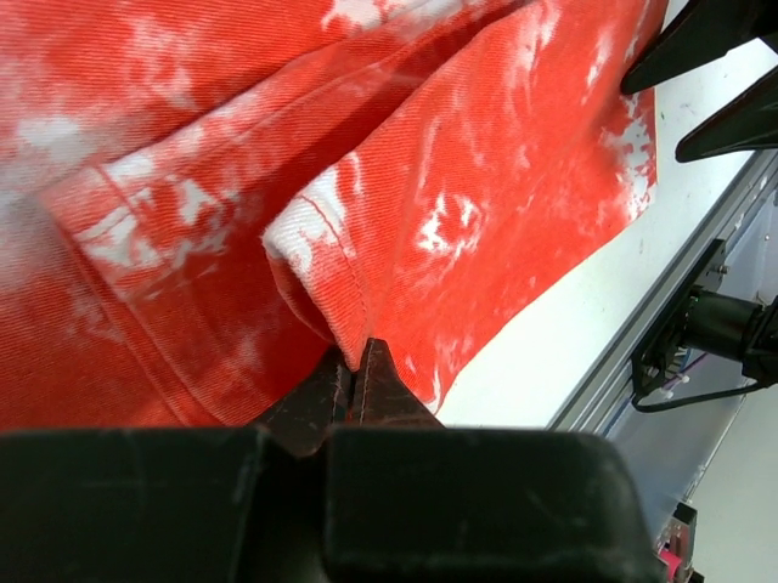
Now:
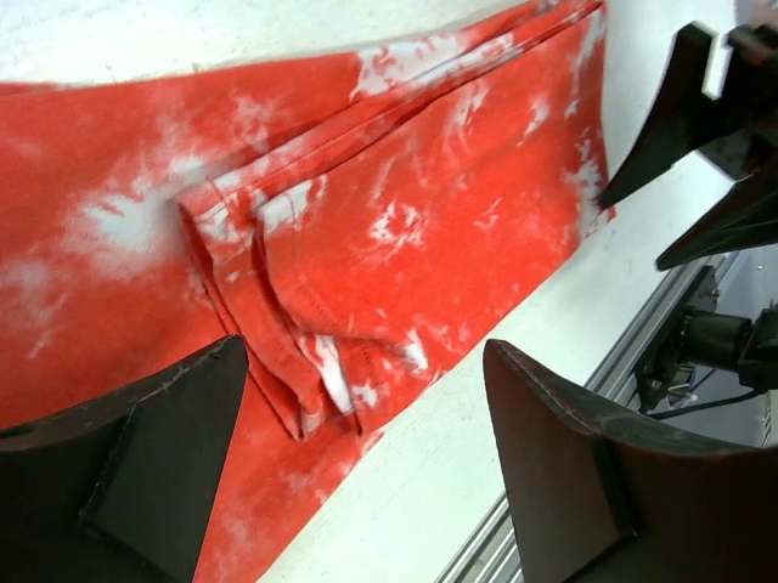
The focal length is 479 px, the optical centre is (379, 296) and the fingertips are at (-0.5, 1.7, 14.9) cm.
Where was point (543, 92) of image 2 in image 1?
[613, 23]
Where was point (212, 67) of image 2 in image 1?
out of view
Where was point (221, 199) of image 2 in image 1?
[123, 201]
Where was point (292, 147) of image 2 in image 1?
[241, 108]
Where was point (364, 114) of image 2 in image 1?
[350, 58]
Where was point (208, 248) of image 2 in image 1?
[107, 280]
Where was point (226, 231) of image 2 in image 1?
[136, 252]
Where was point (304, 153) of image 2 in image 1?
[261, 117]
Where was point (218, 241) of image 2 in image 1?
[123, 268]
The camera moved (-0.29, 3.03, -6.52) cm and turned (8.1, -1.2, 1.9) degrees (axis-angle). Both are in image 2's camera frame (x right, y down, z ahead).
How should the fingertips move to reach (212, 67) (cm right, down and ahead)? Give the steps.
Same point in image 1: out of view, so can't triangulate
Estimated depth ≈ 19.5 cm
Right of the camera = (x - centre x) × depth / focal length = (212 - 379) × 19.5 / 479 = -6.8 cm
Down from the camera = (y - centre y) × depth / focal length = (67 - 296) × 19.5 / 479 = -9.3 cm
From the fingertips = (right, down, depth) - fingertips = (-6.8, -9.3, 19.5) - (-0.5, 1.7, 14.9) = (-6.3, -11.0, 4.6) cm
Would closing now pinch that exact spot? no
